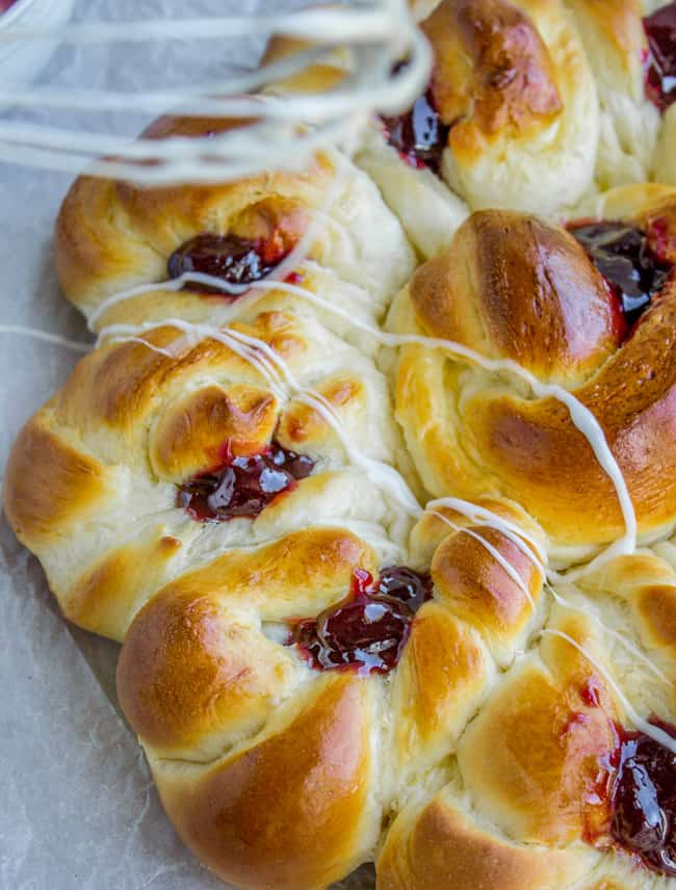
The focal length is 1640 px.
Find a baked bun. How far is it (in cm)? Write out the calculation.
Location: (199, 459)
Edge pixels: (11, 521), (386, 393)
Size in pixels = √((386 - 11)² + (521 - 393)²) = 396 px
Real size ≈ 8.6 cm
Depth = focal length · real size / size in pixels = 1640 · 8.6 / 396 = 35.6 cm
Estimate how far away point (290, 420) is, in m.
0.349
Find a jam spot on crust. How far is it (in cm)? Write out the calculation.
Location: (365, 623)
Edge pixels: (309, 661), (430, 578)
Size in pixels = √((430 - 309)² + (661 - 578)²) = 147 px
Real size ≈ 2.9 cm
Depth = focal length · real size / size in pixels = 1640 · 2.9 / 147 = 32.4 cm
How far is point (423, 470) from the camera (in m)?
0.354
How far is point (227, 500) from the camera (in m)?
0.348
